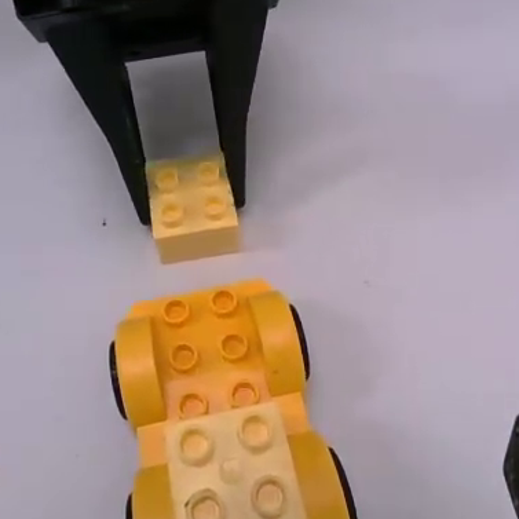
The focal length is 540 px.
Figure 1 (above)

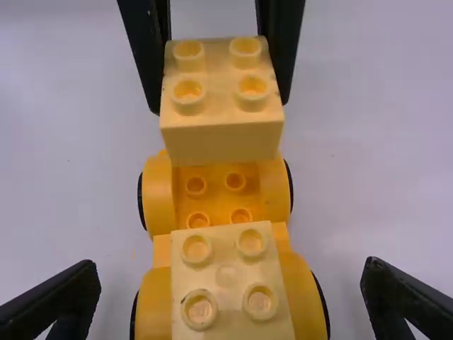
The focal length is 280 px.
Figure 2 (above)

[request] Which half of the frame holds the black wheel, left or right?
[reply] Right
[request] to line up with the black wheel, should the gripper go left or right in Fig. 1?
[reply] Right
